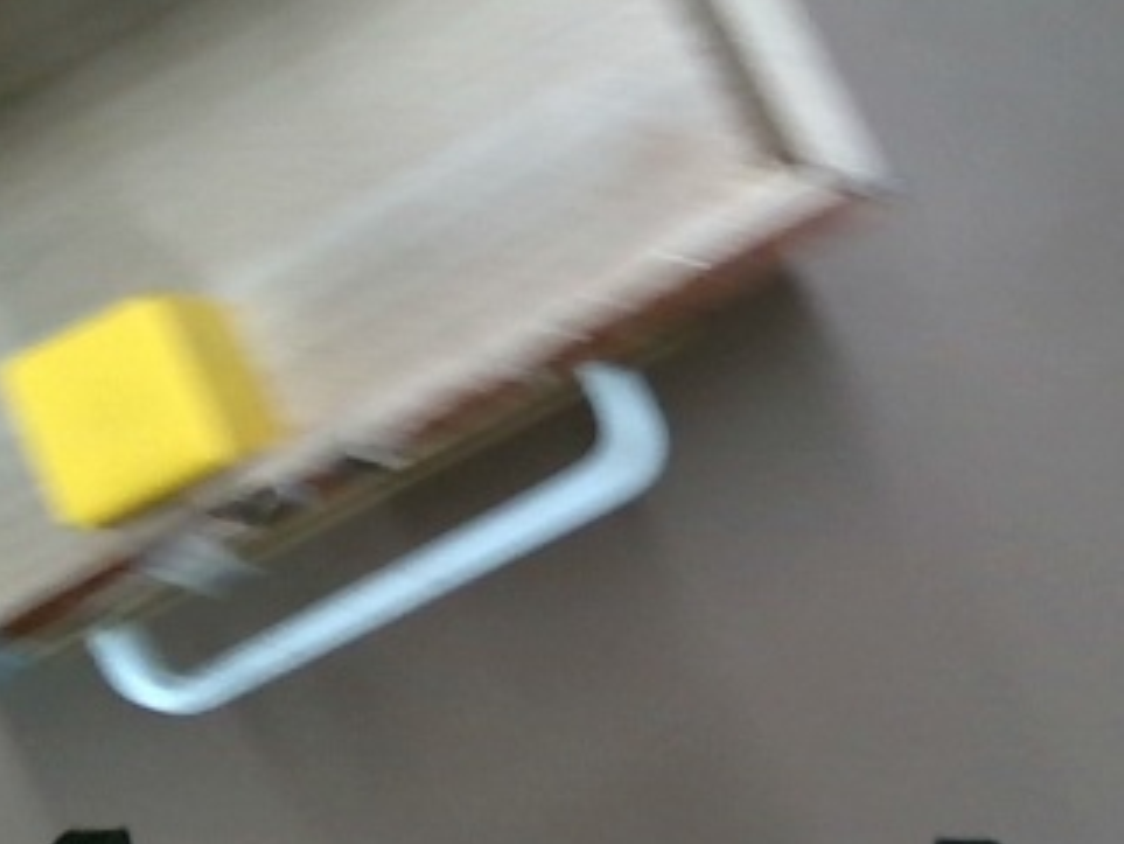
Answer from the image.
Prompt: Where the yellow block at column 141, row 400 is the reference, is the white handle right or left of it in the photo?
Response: Right

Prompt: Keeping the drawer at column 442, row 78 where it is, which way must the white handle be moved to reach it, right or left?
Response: Left

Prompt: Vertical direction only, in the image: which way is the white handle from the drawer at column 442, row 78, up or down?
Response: Down

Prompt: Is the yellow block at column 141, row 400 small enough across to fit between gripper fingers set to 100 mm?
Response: Yes

